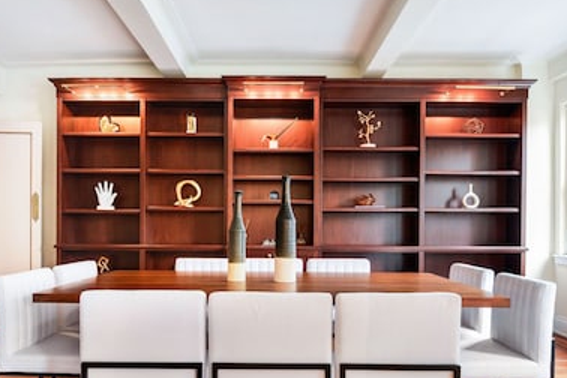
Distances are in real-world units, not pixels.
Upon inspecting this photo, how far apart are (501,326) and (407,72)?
3108 mm

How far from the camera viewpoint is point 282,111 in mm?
4658

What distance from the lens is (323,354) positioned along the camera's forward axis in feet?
5.55

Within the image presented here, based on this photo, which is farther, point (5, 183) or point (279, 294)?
point (5, 183)

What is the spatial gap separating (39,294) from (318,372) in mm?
1230

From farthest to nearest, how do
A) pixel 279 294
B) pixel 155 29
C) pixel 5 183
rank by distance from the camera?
pixel 5 183
pixel 155 29
pixel 279 294

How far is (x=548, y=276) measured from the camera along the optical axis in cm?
467

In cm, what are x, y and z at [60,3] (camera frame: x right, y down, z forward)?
(-164, -135, 337)

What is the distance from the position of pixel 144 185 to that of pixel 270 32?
5.98ft

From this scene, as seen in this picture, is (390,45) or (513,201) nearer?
(390,45)

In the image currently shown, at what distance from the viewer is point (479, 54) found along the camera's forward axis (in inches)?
181

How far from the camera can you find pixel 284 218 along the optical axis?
7.34ft

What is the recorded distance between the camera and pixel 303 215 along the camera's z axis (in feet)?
14.9

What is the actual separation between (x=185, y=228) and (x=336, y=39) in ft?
7.58

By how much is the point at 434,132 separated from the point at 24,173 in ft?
13.4

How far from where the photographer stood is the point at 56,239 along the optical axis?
4393 mm

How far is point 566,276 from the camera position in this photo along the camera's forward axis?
14.6ft

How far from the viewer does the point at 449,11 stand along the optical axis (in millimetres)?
3631

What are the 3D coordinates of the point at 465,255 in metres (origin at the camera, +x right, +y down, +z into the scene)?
(1.85, 0.69, 4.66)

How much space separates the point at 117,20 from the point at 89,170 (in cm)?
144

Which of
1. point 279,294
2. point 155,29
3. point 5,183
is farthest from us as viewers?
point 5,183

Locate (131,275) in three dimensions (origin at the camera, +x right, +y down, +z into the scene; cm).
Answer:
(-88, 50, 256)
